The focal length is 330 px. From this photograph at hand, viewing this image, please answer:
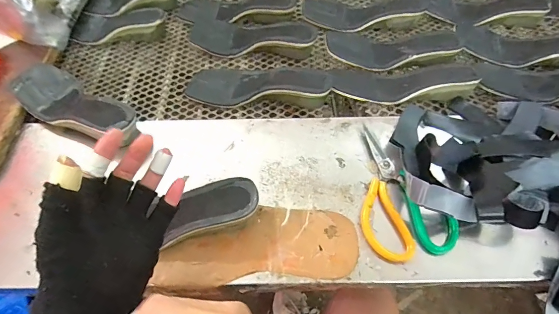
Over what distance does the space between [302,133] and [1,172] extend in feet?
1.412

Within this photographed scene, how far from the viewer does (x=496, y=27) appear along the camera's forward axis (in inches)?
24.08

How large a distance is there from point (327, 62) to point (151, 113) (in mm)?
308

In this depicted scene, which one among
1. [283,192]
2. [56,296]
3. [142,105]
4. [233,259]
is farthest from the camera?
[142,105]

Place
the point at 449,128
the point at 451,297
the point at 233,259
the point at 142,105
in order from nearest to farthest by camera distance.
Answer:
1. the point at 233,259
2. the point at 449,128
3. the point at 142,105
4. the point at 451,297

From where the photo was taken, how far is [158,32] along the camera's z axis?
62.0cm

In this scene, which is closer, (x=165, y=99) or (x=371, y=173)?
(x=371, y=173)

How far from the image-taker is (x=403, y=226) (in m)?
0.387

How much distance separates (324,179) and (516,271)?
23.5 cm

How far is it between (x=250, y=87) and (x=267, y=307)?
0.782 meters

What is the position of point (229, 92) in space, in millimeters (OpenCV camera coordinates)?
(-83, -106, 541)

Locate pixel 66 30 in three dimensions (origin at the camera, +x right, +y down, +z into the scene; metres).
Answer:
(-0.386, -0.229, 0.595)

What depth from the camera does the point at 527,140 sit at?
437 millimetres

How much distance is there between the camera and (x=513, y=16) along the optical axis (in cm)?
60.7

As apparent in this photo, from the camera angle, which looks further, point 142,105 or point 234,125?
point 142,105

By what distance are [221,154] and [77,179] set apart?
0.236m

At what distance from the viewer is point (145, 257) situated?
27.2cm

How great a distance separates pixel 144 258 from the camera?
27.1 centimetres

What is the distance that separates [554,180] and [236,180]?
36.5 centimetres

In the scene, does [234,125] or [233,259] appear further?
[234,125]

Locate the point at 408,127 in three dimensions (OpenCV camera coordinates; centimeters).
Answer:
(18.0, -4.1, 45.8)

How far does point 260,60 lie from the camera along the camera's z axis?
0.599 meters

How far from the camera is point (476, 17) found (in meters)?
0.635
